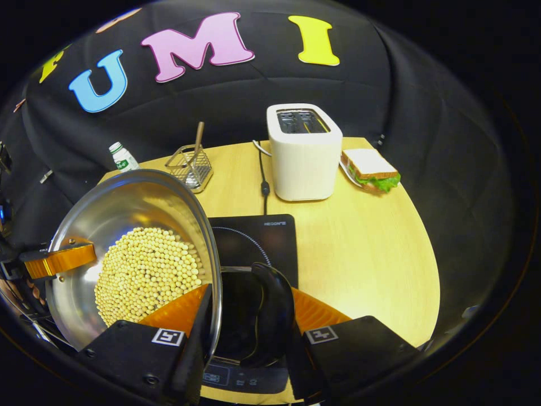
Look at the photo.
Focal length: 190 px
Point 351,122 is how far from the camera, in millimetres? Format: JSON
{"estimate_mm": 699}
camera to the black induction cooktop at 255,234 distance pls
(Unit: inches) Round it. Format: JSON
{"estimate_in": 12}
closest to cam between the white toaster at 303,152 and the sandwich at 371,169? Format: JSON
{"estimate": "white toaster"}
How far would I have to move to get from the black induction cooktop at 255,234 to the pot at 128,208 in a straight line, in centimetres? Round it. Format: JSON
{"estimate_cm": 20}
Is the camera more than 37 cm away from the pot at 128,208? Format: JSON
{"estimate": false}
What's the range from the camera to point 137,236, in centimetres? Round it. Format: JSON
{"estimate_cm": 19}
